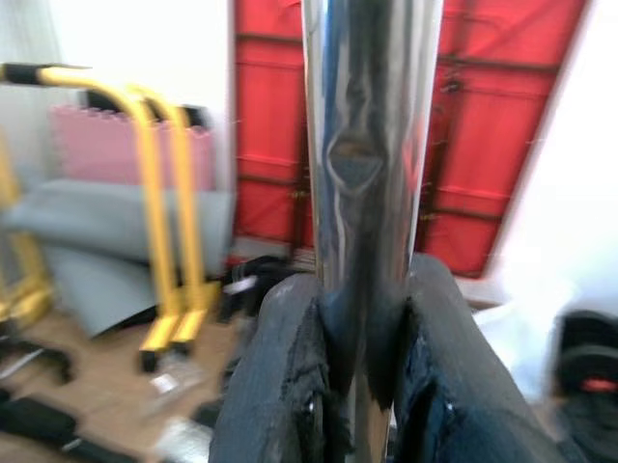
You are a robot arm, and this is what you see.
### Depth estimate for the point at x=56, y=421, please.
84.1 cm.

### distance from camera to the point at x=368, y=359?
7.6 cm.

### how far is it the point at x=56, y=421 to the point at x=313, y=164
103.4 cm.

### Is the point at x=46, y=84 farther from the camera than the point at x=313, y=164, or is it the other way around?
The point at x=46, y=84.

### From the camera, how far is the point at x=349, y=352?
7.6 cm.

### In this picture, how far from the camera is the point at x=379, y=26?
7.3 cm.

